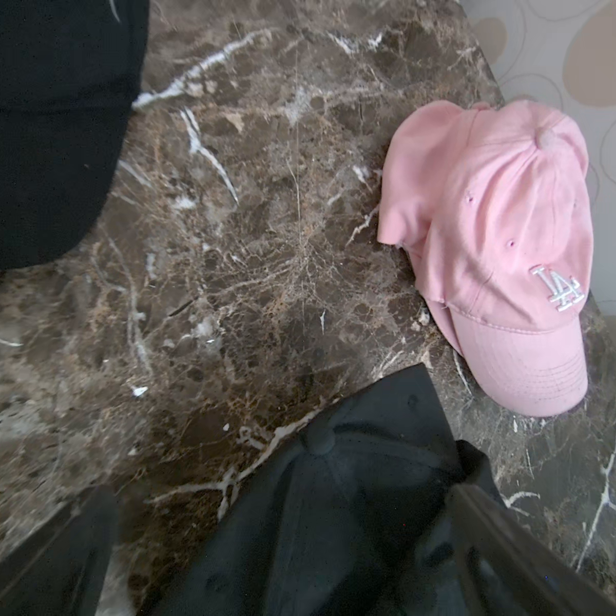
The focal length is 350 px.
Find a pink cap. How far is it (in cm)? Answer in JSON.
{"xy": [483, 206], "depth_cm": 25.7}
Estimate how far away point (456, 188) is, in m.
0.257
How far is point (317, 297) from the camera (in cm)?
26.7
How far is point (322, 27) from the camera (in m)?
0.324
